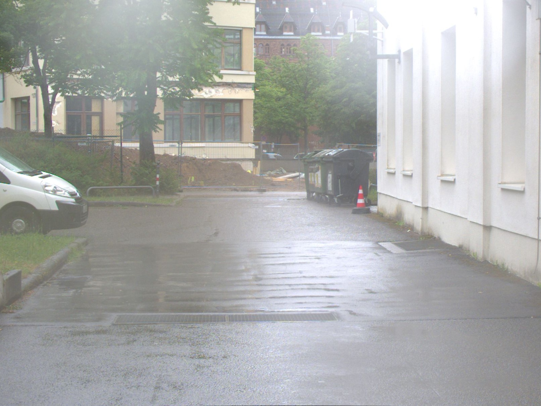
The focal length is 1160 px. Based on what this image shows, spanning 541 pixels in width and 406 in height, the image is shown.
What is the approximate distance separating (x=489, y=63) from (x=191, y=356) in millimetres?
7668

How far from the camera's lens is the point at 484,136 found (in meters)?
15.3

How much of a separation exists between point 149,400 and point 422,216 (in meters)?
14.1

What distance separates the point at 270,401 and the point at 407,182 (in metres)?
15.5

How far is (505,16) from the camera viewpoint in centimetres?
1452

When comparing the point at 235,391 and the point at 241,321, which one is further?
the point at 241,321

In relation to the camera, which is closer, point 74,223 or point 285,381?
point 285,381

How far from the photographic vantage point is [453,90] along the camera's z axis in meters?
18.2

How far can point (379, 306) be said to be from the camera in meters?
11.8

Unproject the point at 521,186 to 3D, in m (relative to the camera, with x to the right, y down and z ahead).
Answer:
(3.10, -0.21, 14.26)

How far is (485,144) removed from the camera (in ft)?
50.1

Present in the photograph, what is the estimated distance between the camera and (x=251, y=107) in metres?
68.7

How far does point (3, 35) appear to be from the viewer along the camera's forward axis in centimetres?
3483

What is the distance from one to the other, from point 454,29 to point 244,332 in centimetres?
922

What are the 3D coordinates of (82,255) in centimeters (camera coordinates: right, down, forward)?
(-274, 76, 1692)

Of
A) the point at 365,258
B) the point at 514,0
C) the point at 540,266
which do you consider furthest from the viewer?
the point at 365,258

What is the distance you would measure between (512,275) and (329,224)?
903 cm

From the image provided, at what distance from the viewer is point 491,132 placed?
1487 cm

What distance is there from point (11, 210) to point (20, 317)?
838cm

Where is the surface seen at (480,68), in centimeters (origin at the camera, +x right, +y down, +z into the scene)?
(283, -180, 1555)

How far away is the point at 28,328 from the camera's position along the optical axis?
10362mm

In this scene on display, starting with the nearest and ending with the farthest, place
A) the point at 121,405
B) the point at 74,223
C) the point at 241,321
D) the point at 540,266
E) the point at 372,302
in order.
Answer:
the point at 121,405 → the point at 241,321 → the point at 372,302 → the point at 540,266 → the point at 74,223

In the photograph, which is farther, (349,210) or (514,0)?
(349,210)
